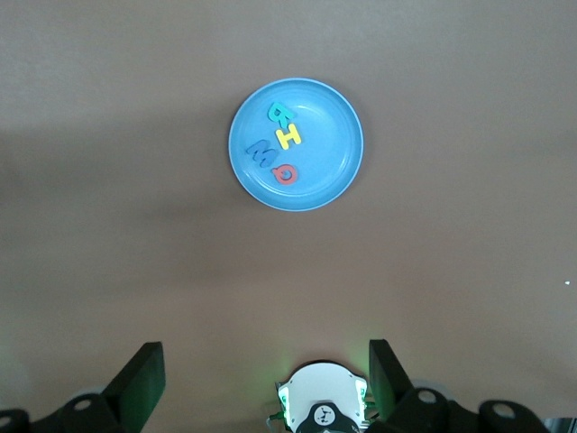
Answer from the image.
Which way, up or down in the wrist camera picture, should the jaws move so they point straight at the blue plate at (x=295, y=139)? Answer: Shift up, then it points at the blue plate.
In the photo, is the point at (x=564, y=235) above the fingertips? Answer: Yes.
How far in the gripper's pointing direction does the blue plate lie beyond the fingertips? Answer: Still 0.374 m.
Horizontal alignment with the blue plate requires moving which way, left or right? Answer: The blue plate? right.
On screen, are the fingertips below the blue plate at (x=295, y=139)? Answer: Yes.
